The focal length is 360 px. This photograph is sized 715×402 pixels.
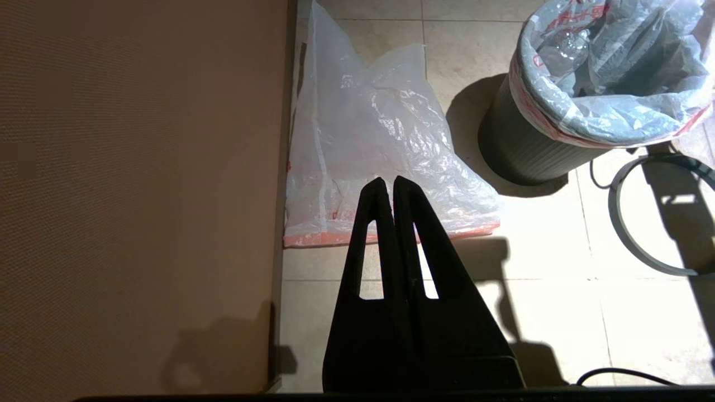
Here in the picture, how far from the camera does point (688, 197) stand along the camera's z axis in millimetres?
755

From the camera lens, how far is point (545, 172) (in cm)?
68.3

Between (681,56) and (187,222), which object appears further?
(681,56)

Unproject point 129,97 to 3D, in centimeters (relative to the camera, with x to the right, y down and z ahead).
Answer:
(-14.8, -7.1, 24.4)

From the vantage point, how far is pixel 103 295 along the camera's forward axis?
0.22 m

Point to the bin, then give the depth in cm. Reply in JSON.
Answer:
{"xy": [517, 151], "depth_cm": 66.1}

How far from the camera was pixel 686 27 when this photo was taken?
0.53m

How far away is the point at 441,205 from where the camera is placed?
682 millimetres

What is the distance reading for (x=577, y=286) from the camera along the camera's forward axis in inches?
27.79

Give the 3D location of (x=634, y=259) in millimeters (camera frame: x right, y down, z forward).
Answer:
(547, 108, 721)

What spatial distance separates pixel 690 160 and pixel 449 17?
615 mm

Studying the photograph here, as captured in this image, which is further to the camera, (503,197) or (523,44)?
(503,197)

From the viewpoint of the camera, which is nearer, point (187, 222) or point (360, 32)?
point (187, 222)

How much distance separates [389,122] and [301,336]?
1.367 feet

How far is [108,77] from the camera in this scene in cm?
22.5

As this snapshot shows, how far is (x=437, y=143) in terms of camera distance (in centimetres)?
66.5

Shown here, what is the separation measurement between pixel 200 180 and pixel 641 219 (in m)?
0.82

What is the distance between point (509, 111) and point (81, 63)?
594 mm
